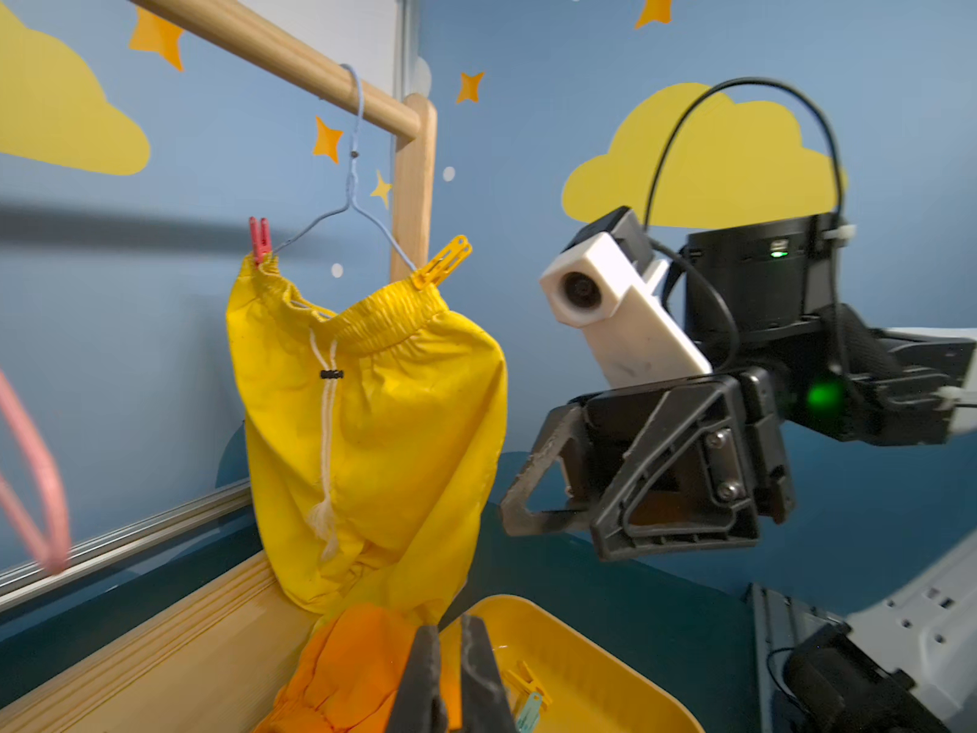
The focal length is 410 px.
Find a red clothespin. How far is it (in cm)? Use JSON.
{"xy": [259, 233], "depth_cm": 46.2}
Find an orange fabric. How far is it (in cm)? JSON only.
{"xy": [336, 696], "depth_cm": 29.1}
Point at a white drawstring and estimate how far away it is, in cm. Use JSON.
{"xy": [320, 520], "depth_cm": 46.0}
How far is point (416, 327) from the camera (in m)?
0.359
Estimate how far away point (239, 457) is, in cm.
65.9
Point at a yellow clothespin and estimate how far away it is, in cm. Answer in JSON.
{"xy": [430, 276], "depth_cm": 35.3}
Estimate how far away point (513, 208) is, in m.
0.702
